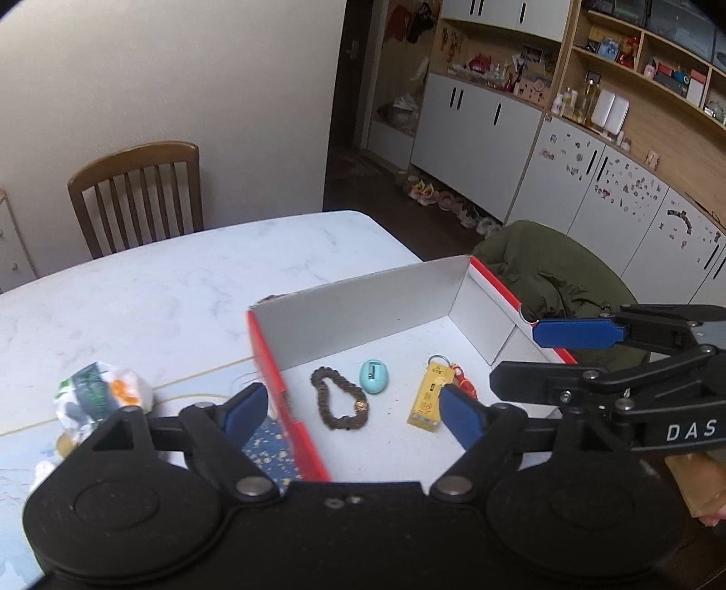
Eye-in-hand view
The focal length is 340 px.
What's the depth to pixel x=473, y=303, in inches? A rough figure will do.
The depth is 17 inches.
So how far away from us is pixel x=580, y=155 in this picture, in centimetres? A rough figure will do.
That's 137 centimetres.
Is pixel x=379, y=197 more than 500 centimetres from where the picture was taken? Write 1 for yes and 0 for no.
0
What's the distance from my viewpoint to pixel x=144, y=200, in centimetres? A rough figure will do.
That's 92 centimetres.
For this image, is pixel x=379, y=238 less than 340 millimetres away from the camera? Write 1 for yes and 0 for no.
0
